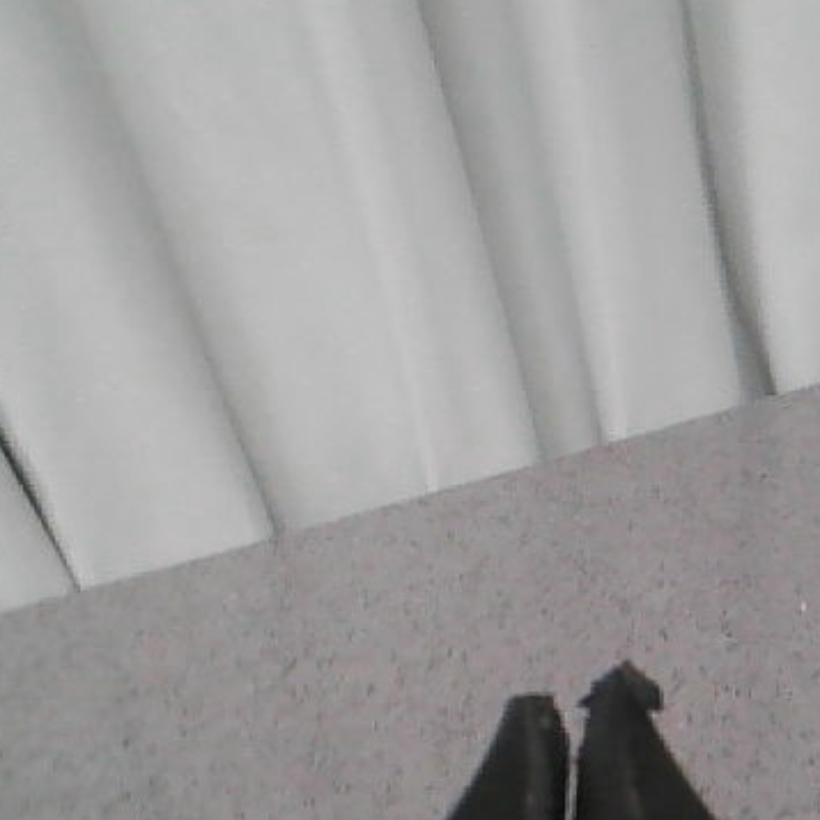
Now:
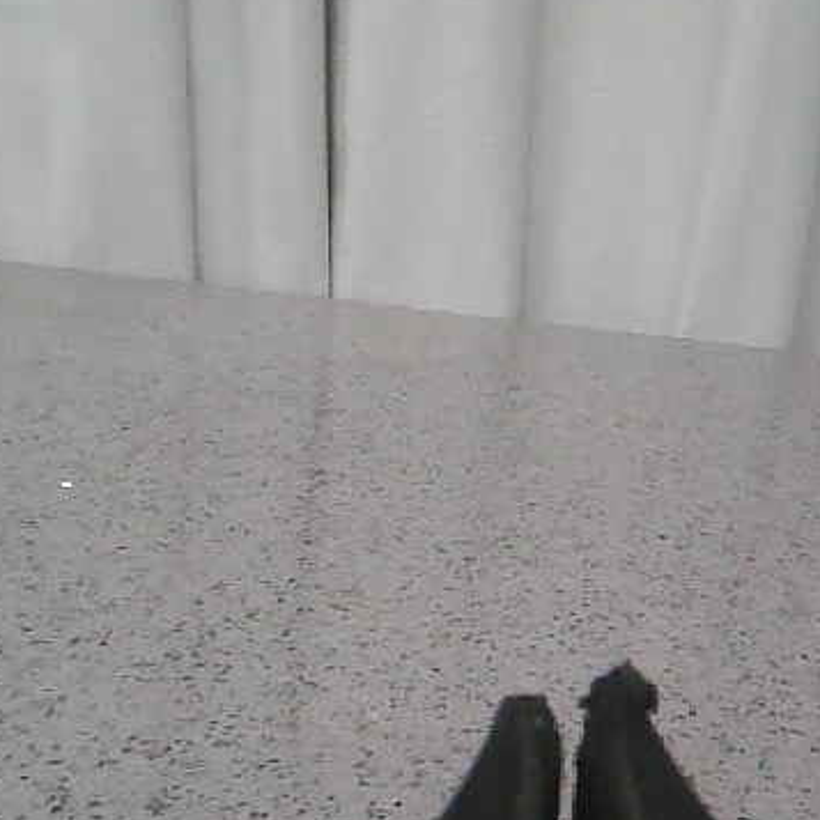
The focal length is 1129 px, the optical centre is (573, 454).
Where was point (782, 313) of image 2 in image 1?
[520, 430]
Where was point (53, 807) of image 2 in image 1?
out of view
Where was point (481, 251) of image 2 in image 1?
[209, 492]
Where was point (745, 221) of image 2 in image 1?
[453, 372]
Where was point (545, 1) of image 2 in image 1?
[172, 234]
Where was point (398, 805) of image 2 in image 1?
out of view
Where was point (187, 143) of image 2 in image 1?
out of view
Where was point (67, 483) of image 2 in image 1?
out of view
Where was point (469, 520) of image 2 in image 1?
out of view
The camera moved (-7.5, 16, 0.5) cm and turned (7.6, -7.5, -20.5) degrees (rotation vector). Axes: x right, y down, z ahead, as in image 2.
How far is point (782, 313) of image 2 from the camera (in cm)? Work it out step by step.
Match in image 1: (520, 430)
Lens distortion: small
Without the rotation = (520, 430) rotated by (-7.6, 7.5, 20.5) degrees = (650, 587)
Shift in y = 587 - 313 = 274 px
Pixels from centre = 587 - 454 = 133 px
Depth = (focal length * move down - pixels from centre * move ahead) / shift = (1129 * 16 - 133 * 0.5) / 274 = (18064 - 66.5) / 274 = 17997.5 / 274 = 65.7 cm
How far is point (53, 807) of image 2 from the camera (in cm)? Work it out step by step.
Match in image 1: out of view, so can't triangulate
Depth ~ 24.0 cm
